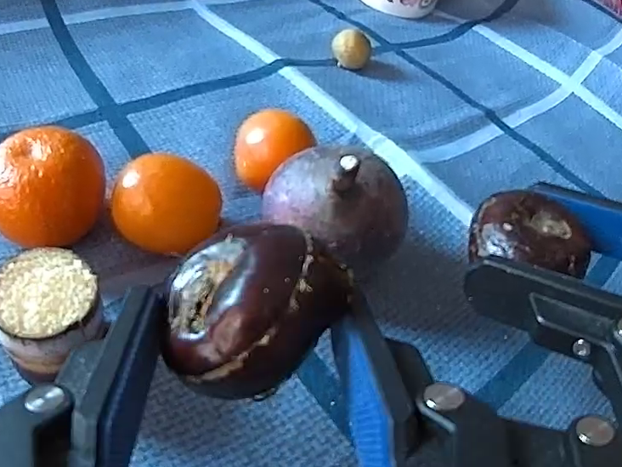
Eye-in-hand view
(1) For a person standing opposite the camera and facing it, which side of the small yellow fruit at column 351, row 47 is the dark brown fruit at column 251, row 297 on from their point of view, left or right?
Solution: right
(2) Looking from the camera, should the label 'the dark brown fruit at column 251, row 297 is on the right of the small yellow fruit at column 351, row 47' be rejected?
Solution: yes
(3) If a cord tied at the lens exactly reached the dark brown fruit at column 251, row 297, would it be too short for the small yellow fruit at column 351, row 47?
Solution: yes
